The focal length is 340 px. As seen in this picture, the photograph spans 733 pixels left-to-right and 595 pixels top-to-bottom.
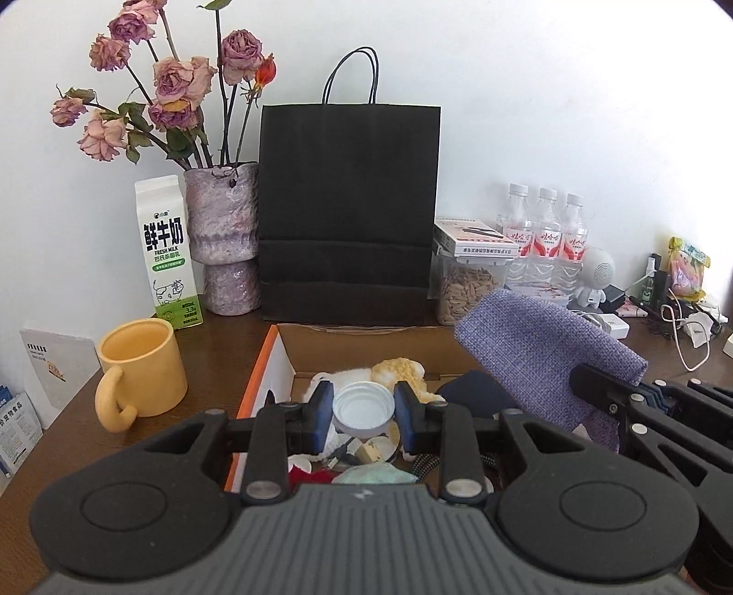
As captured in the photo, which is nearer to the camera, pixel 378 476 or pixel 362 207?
pixel 378 476

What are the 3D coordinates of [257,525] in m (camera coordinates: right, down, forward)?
(-0.018, 0.037, 0.047)

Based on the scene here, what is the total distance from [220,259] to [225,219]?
62 mm

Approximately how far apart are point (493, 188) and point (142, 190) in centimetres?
57.0

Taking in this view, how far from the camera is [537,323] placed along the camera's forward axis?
0.569ft

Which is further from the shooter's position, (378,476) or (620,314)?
(620,314)

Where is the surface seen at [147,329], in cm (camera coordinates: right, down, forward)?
(-25.9, 2.8, 34.9)

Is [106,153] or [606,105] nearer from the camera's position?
[106,153]

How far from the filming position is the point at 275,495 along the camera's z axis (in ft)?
0.187

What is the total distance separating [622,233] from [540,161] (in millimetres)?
261

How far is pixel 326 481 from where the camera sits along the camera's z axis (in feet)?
0.734

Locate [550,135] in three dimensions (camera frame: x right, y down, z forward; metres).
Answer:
(0.341, -0.313, 0.502)

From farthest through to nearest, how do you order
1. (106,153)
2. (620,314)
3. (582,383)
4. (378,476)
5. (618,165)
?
(620,314)
(618,165)
(106,153)
(378,476)
(582,383)

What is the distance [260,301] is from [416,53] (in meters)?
0.491

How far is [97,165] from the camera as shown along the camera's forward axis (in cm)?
52.0

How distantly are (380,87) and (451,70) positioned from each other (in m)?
0.127

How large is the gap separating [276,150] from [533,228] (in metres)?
0.441

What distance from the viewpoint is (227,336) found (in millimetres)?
477

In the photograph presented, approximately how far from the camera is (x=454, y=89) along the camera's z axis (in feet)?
1.576

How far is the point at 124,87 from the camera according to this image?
0.453 metres

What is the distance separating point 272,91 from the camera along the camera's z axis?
0.481 meters

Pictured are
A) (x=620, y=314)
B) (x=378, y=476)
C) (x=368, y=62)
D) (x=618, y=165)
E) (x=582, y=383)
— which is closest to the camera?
(x=582, y=383)

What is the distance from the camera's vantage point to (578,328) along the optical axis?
156mm
